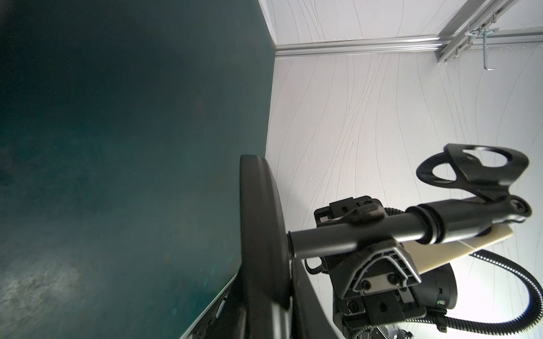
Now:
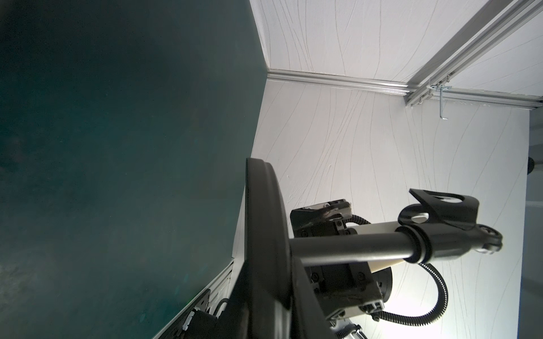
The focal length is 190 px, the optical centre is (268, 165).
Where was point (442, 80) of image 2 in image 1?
[485, 22]
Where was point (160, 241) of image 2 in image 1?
[182, 238]
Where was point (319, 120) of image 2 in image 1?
[336, 94]
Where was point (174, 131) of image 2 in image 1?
[180, 124]
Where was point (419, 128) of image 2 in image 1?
[457, 87]
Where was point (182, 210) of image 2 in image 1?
[200, 205]
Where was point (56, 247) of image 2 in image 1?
[72, 254]
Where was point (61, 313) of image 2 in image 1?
[90, 317]
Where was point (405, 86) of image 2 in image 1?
[437, 38]
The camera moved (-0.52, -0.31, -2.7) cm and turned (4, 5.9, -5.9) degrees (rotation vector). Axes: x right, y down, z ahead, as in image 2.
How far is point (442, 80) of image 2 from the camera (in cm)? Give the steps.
Match in image 1: (485, 22)
Lens distortion: small, but non-square pixels can throw off triangulation
Depth by eye ~ 59.7 cm
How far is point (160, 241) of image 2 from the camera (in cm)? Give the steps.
Match in image 1: (182, 238)
Lens distortion: small
Corrected for the turn = (182, 238) rotated by (-4, -5.9, 5.9) degrees = (146, 247)
Disparity in x = 146 - 160 = -14 px
Pixels from centre = 146 - 268 = -122 px
Depth = (focal length * move right - pixels from centre * move ahead) / disparity = (190 * (-0.52) - (-122) * (-2.7)) / (-14) = (-98.8 - 329.4) / (-14) = -428.2 / (-14) = 30.6 cm
